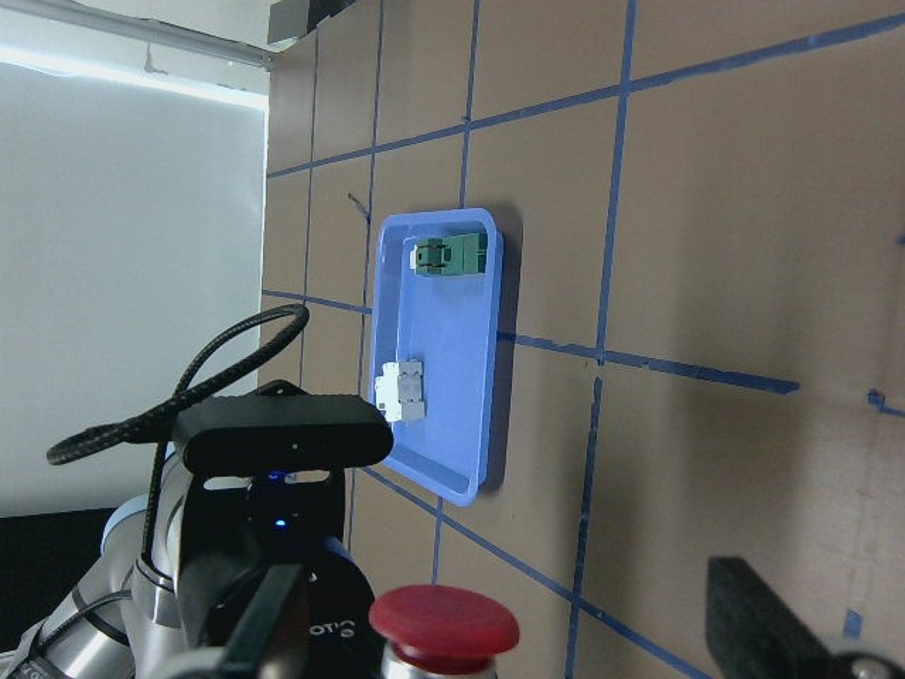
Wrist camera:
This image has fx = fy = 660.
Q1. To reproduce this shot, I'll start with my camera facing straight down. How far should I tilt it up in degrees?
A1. 55 degrees

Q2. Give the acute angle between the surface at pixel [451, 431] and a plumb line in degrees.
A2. 90 degrees

